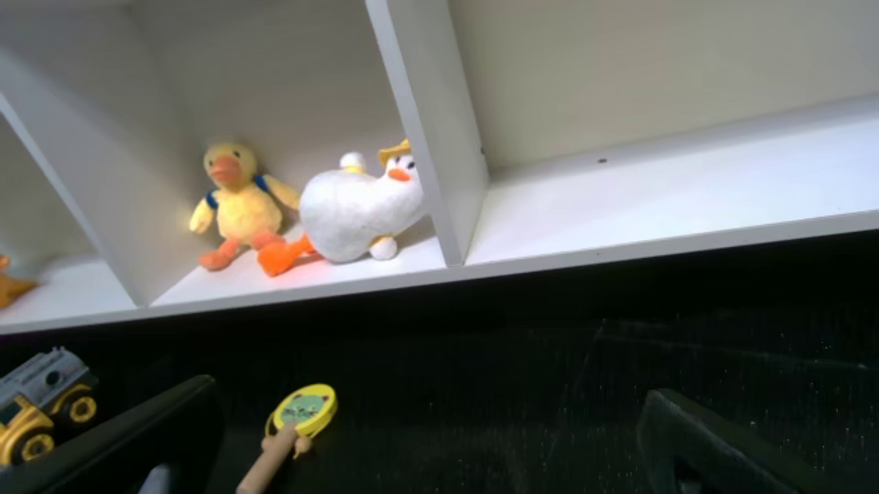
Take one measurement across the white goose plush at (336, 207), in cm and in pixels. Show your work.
True size ≈ 7.4 cm
Opposite edges: (328, 172), (349, 260)
Size in pixels = √((349 − 328)² + (260 − 172)²) = 90 px
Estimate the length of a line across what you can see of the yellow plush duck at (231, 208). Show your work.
True size ≈ 8.2 cm
Opposite edges: (201, 202), (280, 219)
Size in pixels = √((280 − 201)² + (219 − 202)²) = 81 px
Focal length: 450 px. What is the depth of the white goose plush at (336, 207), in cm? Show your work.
Depth = focal length × true size ÷ size in pixels = 450 × 7.4 ÷ 90 = 37.0 cm
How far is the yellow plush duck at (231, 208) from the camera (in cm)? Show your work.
Depth = focal length × true size ÷ size in pixels = 450 × 8.2 ÷ 81 = 45.6 cm
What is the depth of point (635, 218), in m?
0.315
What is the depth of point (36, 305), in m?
0.506
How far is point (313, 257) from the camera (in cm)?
40.9
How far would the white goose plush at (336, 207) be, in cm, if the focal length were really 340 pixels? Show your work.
Depth = focal length × true size ÷ size in pixels = 340 × 7.4 ÷ 90 = 28.0 cm
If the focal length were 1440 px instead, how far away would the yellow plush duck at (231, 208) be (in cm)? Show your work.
Depth = focal length × true size ÷ size in pixels = 1440 × 8.2 ÷ 81 = 145.8 cm
